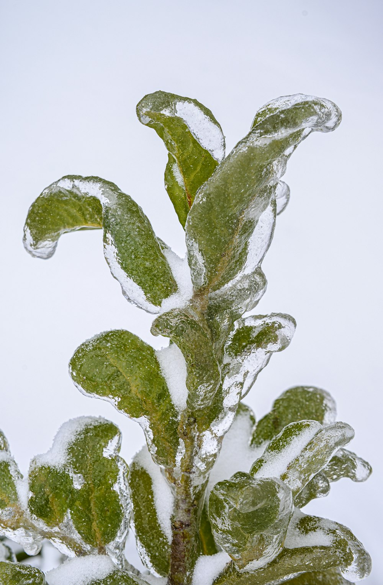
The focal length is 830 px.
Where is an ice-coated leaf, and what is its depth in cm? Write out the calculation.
Position in the image: (247, 186)
Endpoints: (193, 283), (305, 95)
Apparent span = sqrt((305 - 193)**2 + (283 - 95)**2) = 219 px
Actual span ~ 5.5 cm
Distance from the camera = focal length * actual span / apparent span = 830 * 5.5 / 219 = 20.8 cm
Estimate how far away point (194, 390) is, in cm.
21.5
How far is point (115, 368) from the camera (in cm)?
22.8
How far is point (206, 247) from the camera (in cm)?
21.3
